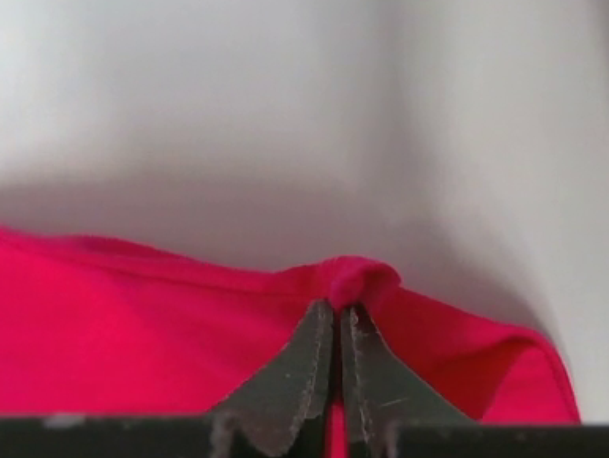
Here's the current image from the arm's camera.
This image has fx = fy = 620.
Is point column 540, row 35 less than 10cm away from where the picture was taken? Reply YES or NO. NO
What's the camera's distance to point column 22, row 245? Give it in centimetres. 24.9cm
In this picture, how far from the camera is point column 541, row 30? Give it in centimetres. 18.6cm
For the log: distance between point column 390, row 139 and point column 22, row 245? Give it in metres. 0.155m
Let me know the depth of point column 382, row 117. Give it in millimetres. 204mm
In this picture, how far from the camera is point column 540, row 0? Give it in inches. 7.3in
